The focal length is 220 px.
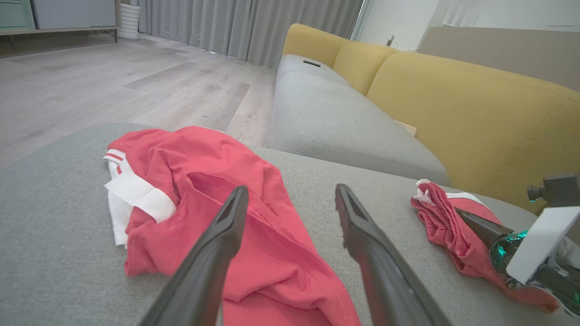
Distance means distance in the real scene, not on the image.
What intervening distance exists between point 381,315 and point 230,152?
0.714 feet

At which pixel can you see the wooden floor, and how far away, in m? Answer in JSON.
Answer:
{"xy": [113, 85], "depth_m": 1.333}

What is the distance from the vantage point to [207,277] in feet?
0.211

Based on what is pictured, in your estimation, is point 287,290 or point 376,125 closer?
point 287,290

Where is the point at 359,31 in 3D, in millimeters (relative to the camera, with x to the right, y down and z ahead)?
(920, -1879, 2875)

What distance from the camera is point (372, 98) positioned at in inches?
58.76

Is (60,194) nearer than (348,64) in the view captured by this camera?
Yes

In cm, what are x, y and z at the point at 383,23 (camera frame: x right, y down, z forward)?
(96.6, -155.0, 224.3)

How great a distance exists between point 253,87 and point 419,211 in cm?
211.7

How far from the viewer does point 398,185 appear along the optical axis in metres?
0.423

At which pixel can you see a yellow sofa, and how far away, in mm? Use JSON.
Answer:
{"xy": [453, 104], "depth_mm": 824}

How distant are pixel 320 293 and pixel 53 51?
246.9 cm

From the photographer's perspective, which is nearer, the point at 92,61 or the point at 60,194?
the point at 60,194

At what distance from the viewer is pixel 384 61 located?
1492mm

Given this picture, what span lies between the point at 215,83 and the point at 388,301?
2.156 metres

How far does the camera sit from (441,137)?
0.845 metres

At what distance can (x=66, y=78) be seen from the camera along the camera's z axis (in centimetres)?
124.9

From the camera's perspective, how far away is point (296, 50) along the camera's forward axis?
2.589 meters

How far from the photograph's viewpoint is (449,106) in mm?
838
